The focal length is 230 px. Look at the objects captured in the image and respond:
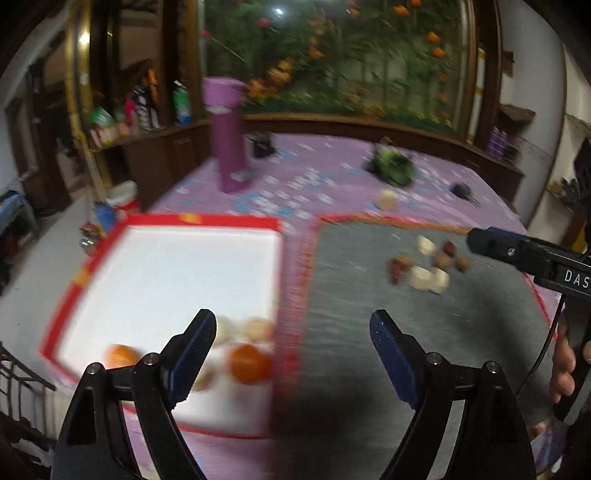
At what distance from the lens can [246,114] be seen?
49.01 inches

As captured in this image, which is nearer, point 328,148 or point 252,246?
point 252,246

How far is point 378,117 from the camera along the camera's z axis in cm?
118.7

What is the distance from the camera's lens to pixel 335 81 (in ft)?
3.624

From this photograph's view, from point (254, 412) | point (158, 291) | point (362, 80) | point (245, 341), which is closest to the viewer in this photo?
point (254, 412)

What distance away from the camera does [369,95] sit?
112.9cm

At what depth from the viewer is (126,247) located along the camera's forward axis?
0.277m

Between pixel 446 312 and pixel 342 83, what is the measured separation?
1.418 meters

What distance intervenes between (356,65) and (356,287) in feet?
4.684

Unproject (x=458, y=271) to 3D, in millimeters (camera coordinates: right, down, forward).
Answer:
(233, 30, 260)

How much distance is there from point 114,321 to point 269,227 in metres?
0.233

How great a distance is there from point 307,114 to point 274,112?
208 mm

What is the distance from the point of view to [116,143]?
1.203 metres

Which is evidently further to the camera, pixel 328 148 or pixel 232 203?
pixel 328 148

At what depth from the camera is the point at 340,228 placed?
0.318 meters

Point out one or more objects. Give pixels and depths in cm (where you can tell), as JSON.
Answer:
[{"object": "red-rimmed white tray", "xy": [89, 266]}, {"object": "grey felt mat", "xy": [351, 314], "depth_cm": 21.7}]

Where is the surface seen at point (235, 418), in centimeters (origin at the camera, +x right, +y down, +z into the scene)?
(-4.6, 13.2, 13.8)

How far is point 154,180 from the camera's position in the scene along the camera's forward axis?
55.41 inches
